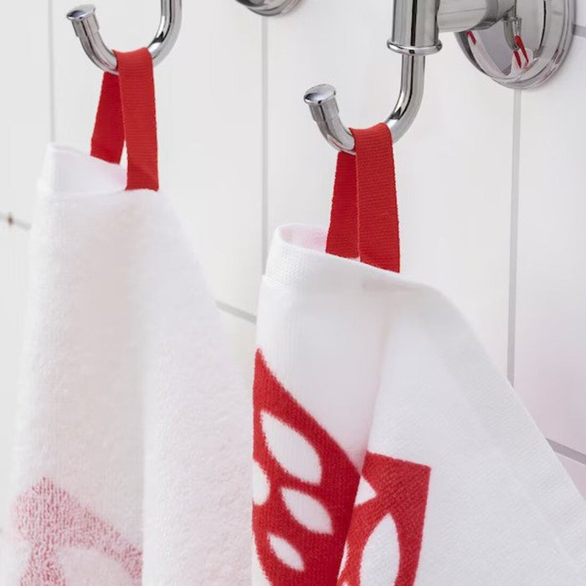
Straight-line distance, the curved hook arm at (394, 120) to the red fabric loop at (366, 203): 4 cm.
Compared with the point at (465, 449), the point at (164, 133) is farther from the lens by 27 cm.
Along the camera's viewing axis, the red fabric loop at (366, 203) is 65 cm out.
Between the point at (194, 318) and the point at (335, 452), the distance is 14 cm.
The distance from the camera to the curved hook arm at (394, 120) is 67 cm.
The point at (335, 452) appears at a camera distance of 66 cm.
